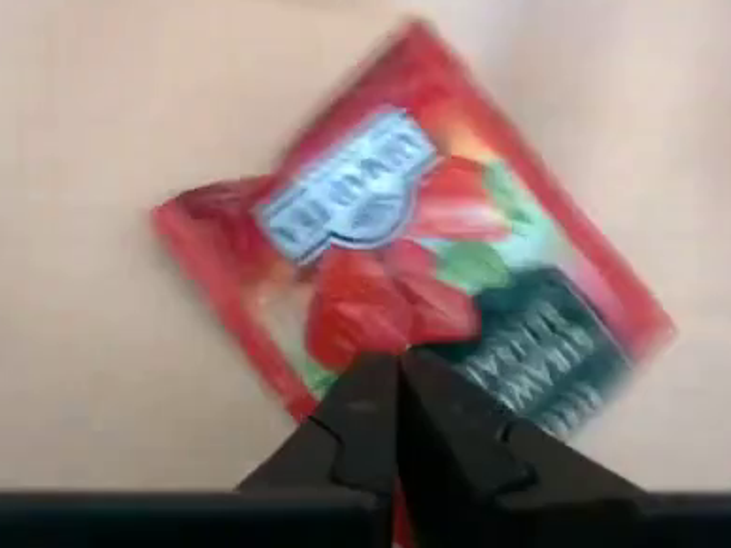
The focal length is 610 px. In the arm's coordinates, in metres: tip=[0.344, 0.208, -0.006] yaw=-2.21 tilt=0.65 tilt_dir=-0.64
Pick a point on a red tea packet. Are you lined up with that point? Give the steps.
Red tea packet: pixel (416, 256)
Spot straight below the gripper: (395, 360)
Offset right in the picture ≈ 0.004 m
Offset up in the picture ≈ 0.018 m
Picture right, in the arm's axes = (cos(yaw), sin(yaw)) = (cos(-2.21), sin(-2.21)) = (-0.597, -0.803)
Picture up, in the arm's axes = (-sin(yaw), cos(yaw)) = (0.803, -0.597)
Move = offset right × picture right + offset up × picture up = 0.004 × (-0.597, -0.803) + 0.018 × (0.803, -0.597) = (0.012, -0.014) m
Target = tip + move = (0.344, 0.208) + (0.012, -0.014) = (0.356, 0.194) m
Distance to move = √(0.012² + (-0.014)²) = 0.018 m
Lined up (within 0.02 m)? 0.018 < 0.02, so yes
